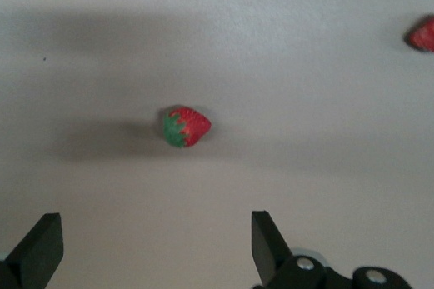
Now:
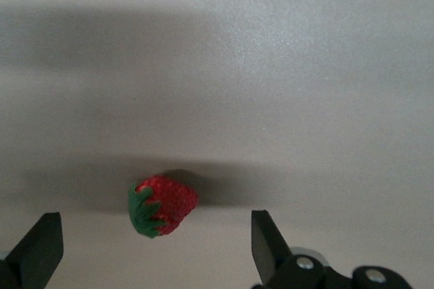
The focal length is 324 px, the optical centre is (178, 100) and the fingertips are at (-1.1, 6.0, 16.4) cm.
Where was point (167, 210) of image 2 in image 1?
[191, 128]
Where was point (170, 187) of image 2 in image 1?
[192, 114]
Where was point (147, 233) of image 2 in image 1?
[177, 143]
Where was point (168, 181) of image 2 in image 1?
[191, 110]
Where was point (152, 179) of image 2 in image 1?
[179, 110]
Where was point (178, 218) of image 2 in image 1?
[199, 134]
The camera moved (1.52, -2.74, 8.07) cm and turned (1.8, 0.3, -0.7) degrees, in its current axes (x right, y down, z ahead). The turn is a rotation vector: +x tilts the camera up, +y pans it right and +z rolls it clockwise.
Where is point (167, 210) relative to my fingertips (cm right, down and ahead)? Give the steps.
Match in image 1: (191, 128)
Lens distortion: small
With the camera's turn undone = (191, 128) rotated by (-1.8, -0.3, 0.7) degrees = (189, 138)
Shift in y = 138 − 210 = -72 px
Pixels from centre = 138 − 100 = 38 px
Depth = (focal length × move down − pixels from centre × move ahead) ÷ shift = (324 × (-2.74) − 38 × 8.07) ÷ (-72) = (-887.76 − 306.66) ÷ (-72) = -1194.42 ÷ (-72) = 16.6 cm
Right of the camera = (x − centre x) × depth ÷ focal length = (167 − 178) × 16.6 ÷ 324 = -0.6 cm
Down from the camera = (y − centre y) × depth ÷ focal length = (210 − 100) × 16.6 ÷ 324 = 5.6 cm
Offset = (right, down, depth) − fingertips = (-0.6, 5.6, 16.6) − (-1.1, 6.0, 16.4) = (0.5, -0.4, 0.2) cm
Between the fingers? yes
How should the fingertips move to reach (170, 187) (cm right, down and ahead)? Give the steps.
Match in image 1: (192, 114)
Lens distortion: small
With the camera's turn undone = (192, 114) rotated by (-1.8, -0.3, 0.7) degrees = (190, 124)
Shift in y = 124 − 187 = -63 px
Pixels from centre = 124 − 100 = 24 px
Depth = (focal length × move down − pixels from centre × move ahead) ÷ shift = (324 × (-2.74) − 24 × 8.07) ÷ (-63) = (-887.76 − 193.68) ÷ (-63) = -1081.44 ÷ (-63) = 17.2 cm
Right of the camera = (x − centre x) × depth ÷ focal length = (170 − 178) × 17.2 ÷ 324 = -0.4 cm
Down from the camera = (y − centre y) × depth ÷ focal length = (187 − 100) × 17.2 ÷ 324 = 4.6 cm
Offset = (right, down, depth) − fingertips = (-0.4, 4.6, 17.2) − (-1.1, 6.0, 16.4) = (0.7, -1.4, 0.8) cm
Between the fingers? maybe
